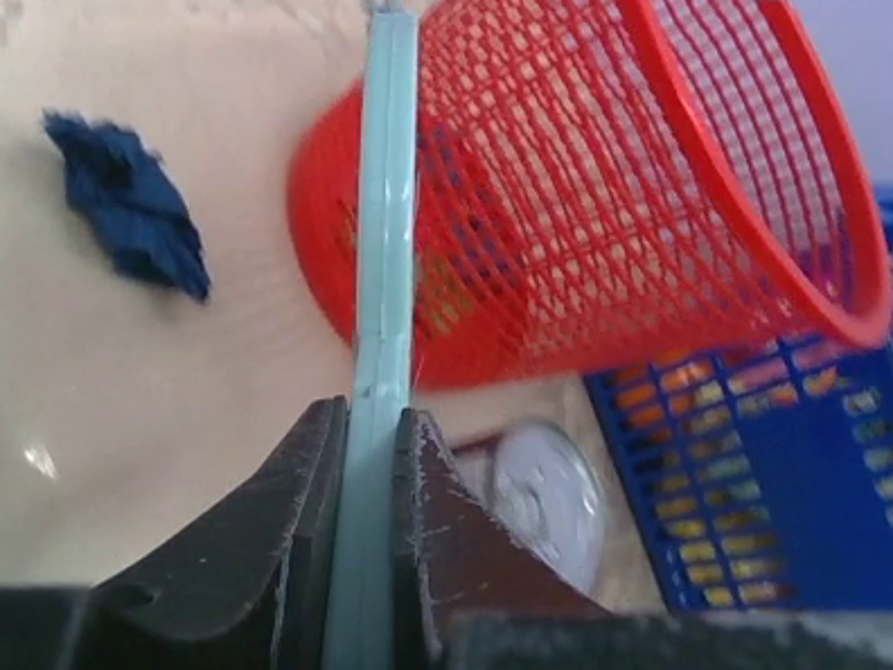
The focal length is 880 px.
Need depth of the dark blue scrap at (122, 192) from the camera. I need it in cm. about 35.2 centimeters
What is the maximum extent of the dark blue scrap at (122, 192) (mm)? about 90 millimeters
